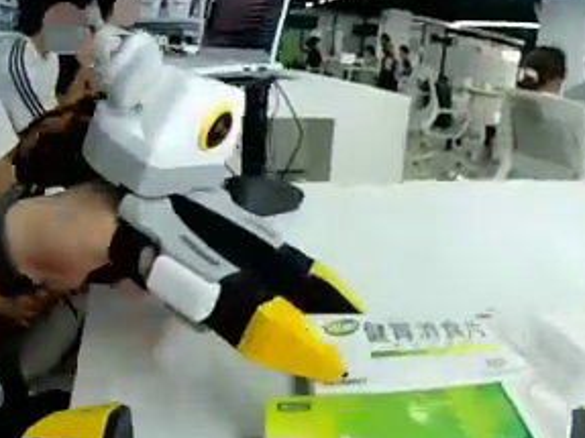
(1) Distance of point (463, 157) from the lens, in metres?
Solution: 3.589 metres
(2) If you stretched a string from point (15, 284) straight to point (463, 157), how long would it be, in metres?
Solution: 3.808 metres
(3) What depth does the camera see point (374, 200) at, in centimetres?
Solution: 52.9 centimetres
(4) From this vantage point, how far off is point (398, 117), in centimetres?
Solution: 198.9 centimetres
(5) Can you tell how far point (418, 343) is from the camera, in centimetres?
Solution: 21.7 centimetres
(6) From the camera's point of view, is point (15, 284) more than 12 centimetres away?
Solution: yep
